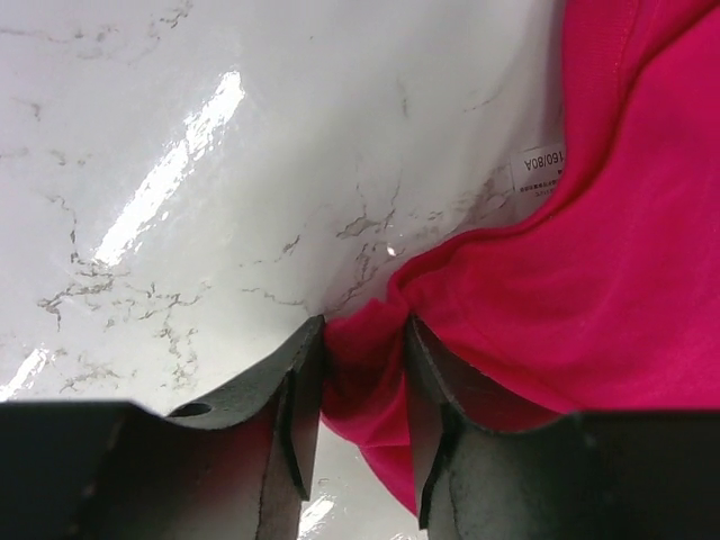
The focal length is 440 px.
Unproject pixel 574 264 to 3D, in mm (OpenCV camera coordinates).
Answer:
(70, -2, 147)

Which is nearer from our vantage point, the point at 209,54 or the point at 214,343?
the point at 209,54

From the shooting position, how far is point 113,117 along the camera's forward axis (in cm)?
12.0

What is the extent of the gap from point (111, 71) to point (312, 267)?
0.077 meters

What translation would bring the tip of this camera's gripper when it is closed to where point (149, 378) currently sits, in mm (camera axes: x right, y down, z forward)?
(-73, 18, 1)

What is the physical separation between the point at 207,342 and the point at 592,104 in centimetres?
14.4

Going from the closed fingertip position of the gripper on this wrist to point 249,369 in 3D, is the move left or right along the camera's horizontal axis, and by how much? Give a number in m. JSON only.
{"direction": "left", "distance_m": 0.024}

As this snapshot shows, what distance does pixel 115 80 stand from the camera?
11.7 cm

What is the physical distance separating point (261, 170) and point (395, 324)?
6.4cm

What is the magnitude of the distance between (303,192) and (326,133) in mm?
19

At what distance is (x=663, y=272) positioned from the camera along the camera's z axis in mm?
152

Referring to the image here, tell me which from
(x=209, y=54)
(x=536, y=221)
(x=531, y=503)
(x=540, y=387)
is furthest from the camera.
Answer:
(x=540, y=387)

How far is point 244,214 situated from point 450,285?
69 millimetres

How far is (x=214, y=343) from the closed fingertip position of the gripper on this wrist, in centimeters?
5.0

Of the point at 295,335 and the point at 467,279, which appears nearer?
the point at 295,335

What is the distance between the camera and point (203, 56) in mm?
118

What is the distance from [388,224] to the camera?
0.143m

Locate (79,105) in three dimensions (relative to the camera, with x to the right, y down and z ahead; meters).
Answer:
(-0.078, -0.045, 0.118)

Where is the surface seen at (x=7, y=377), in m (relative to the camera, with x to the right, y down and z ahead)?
(-0.118, 0.035, 0.143)

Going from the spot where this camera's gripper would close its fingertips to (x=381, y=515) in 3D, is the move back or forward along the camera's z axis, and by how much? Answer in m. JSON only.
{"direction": "forward", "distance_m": 0.041}

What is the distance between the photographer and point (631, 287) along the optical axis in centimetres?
15.2

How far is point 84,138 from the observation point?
0.121 meters

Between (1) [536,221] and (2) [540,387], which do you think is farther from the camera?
(2) [540,387]

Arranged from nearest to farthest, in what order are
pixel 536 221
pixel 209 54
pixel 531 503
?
pixel 531 503
pixel 209 54
pixel 536 221

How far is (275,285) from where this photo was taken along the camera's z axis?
0.145m

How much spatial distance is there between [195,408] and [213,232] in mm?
74

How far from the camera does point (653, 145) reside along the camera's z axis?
0.136 m
